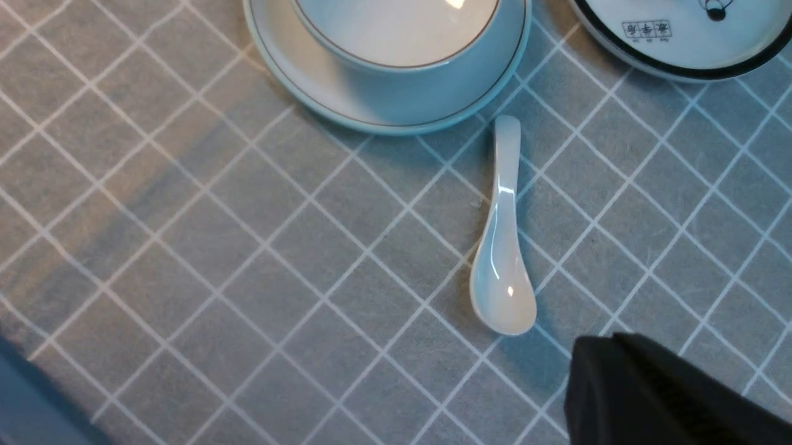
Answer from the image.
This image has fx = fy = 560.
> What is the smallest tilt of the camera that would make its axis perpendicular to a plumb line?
approximately 77°
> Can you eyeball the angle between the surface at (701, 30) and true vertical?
approximately 82°
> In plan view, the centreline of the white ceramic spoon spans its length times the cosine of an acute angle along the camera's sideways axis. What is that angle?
approximately 90°
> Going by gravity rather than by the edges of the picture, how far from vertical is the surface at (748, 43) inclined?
approximately 60°
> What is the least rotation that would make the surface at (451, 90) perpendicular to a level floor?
approximately 82°
